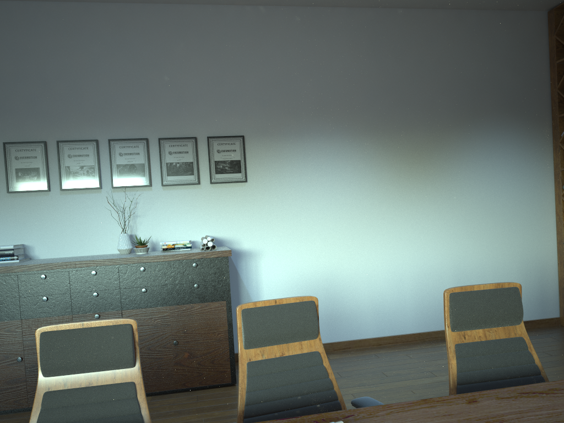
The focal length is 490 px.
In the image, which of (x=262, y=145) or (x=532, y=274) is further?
(x=532, y=274)

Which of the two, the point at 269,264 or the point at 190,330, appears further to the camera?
the point at 269,264

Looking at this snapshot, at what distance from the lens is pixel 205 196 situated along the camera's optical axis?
504cm

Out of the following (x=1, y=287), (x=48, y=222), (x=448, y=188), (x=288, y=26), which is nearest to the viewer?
(x=1, y=287)

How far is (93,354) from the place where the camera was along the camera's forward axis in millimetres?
1970

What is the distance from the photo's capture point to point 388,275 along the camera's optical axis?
5.43 meters

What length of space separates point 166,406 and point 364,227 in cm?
274

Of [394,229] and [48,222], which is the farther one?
[394,229]

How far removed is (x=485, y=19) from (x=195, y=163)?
370 centimetres

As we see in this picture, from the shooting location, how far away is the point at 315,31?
5214mm

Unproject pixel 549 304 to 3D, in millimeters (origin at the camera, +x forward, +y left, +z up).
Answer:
(5818, -3189, -844)

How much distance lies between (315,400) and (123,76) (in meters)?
3.94

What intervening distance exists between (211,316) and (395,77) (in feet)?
10.7

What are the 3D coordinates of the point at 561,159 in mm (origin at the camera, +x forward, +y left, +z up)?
(5651, -3238, 864)

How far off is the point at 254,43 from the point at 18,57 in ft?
7.55

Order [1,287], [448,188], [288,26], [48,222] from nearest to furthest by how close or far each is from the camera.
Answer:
[1,287]
[48,222]
[288,26]
[448,188]

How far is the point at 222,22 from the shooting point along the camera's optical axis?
5028mm

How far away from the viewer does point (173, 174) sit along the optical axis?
4.95 metres

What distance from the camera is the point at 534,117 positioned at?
5721 millimetres

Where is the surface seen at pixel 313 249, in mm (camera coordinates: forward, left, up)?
(5263, -342, -170)

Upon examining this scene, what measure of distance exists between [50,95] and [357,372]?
3.97 meters

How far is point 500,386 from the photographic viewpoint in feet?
7.26

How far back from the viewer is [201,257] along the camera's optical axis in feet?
14.1
